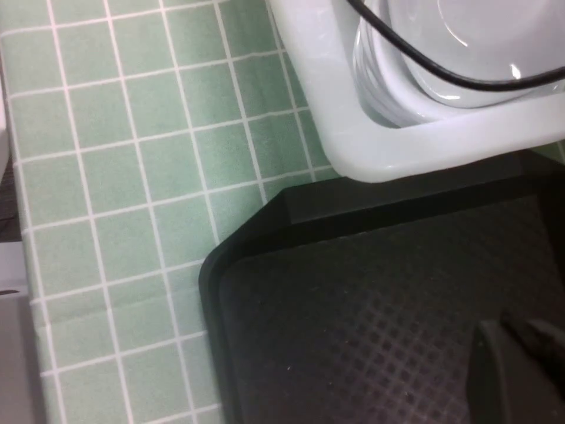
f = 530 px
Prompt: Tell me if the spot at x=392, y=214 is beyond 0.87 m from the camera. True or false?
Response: False

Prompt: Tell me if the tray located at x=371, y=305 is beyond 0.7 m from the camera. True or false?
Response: False

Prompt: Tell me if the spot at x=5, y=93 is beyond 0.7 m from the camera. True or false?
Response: False

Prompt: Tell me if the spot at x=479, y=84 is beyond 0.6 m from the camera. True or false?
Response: False

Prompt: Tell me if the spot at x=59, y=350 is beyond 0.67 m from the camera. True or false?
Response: False

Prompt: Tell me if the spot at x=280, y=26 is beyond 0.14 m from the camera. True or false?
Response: True

